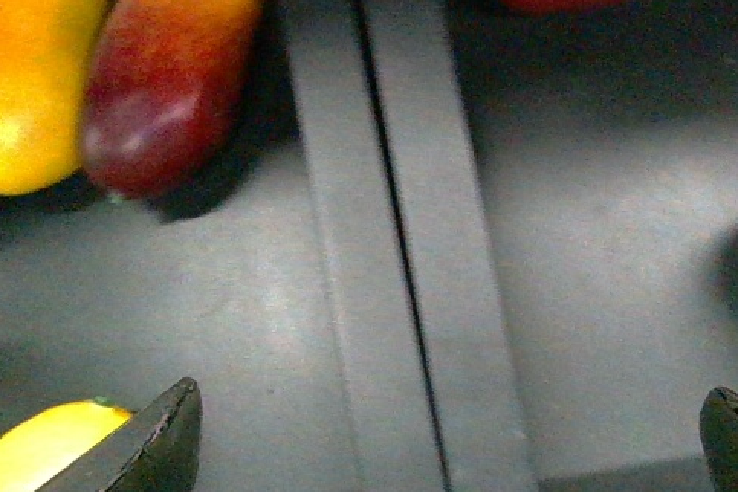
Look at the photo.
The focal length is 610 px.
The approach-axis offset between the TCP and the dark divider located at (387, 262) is 9.6 centimetres.
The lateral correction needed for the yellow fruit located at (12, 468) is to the left.
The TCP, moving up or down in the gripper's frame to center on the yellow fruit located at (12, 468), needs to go 10.1 centimetres down.
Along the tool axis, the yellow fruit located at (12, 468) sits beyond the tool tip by 7.6 centimetres.
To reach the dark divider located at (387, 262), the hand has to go left.
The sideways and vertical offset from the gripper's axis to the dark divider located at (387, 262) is 1.3 centimetres to the left and 2.7 centimetres down.
